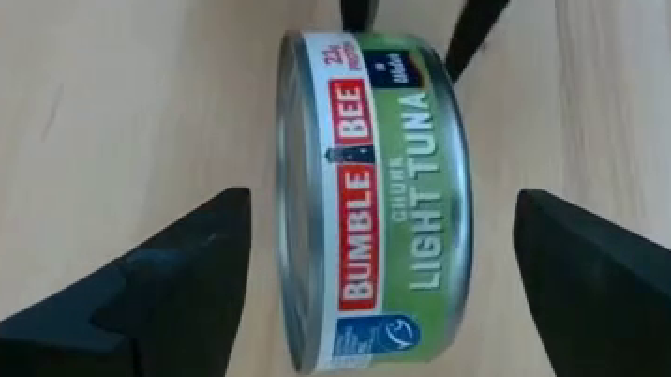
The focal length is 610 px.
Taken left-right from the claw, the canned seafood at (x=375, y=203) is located 3 mm right.
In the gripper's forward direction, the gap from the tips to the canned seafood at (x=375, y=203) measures 14 mm.
